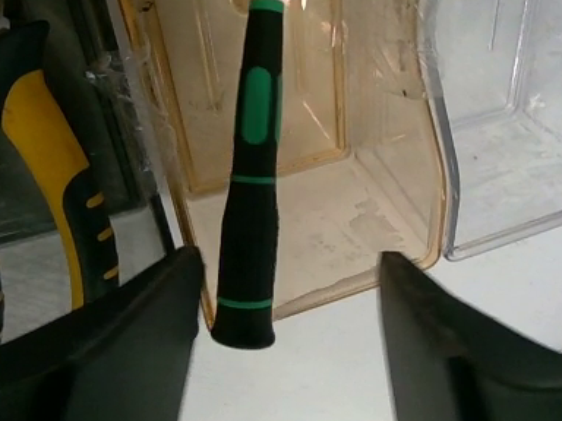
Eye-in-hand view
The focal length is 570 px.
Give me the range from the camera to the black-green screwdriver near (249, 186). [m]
0.138 metres
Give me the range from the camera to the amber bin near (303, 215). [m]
0.211 metres
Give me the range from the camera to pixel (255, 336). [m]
0.137 metres
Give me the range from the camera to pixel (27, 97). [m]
0.136 metres
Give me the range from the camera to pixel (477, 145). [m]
0.237 metres
